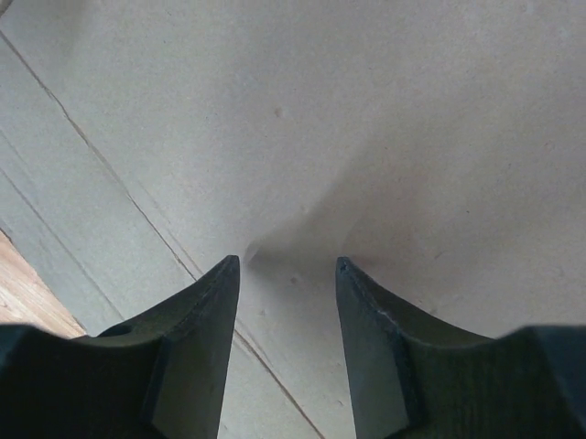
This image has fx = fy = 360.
**Question:** What is the depth value of the spot at (365, 154) in metres?
**Answer:** 0.138 m

**Question:** What is the depth value of the spot at (60, 144) in metres?
**Answer:** 0.172 m

**Question:** What is the depth value of the spot at (119, 249) in metres?
**Answer:** 0.180 m

**Question:** What is the depth value of the spot at (571, 30) in metres?
**Answer:** 0.113 m

**Question:** What is the depth value of the spot at (279, 399) in metres?
**Answer:** 0.181 m

**Question:** What is the depth value of the spot at (298, 342) in metres?
**Answer:** 0.169 m

